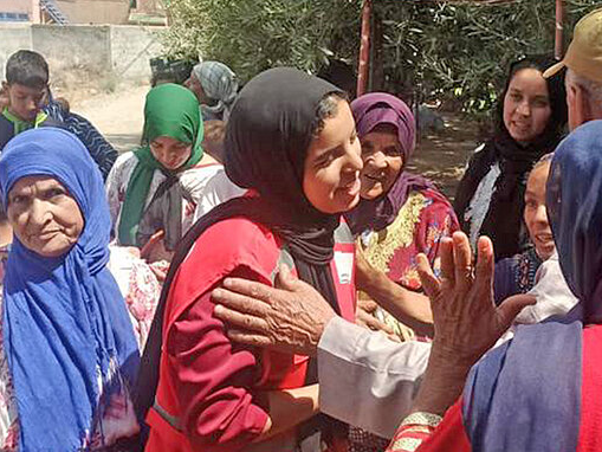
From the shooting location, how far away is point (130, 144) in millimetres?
16591

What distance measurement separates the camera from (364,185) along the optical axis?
312 cm

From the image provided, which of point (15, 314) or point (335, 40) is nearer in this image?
point (15, 314)

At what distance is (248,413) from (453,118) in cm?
1646

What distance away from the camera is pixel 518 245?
343 centimetres

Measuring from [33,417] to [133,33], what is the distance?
86.4 feet

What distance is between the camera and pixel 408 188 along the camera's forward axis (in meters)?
3.25

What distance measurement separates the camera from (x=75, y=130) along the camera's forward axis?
5.32m

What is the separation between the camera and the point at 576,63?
7.76 feet

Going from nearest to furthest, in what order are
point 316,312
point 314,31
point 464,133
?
1. point 316,312
2. point 314,31
3. point 464,133

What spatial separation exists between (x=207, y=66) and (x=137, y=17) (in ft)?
128

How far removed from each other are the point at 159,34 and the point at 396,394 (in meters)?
25.3

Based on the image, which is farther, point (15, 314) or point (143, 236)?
point (143, 236)

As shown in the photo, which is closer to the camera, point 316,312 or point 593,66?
point 316,312

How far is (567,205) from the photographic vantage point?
129cm

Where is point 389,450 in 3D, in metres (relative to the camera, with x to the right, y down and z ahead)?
(0.15, 0.38, 1.47)

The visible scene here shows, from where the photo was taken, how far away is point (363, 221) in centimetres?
314

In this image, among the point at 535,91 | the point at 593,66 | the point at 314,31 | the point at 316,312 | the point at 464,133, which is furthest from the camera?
the point at 464,133

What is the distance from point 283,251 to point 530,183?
115cm

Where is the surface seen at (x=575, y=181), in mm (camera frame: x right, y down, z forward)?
(407, -66, 1258)

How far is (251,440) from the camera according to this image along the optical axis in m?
1.83

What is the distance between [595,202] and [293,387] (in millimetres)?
932

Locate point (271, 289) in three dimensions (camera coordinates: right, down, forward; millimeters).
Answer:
(-61, 131, 1795)
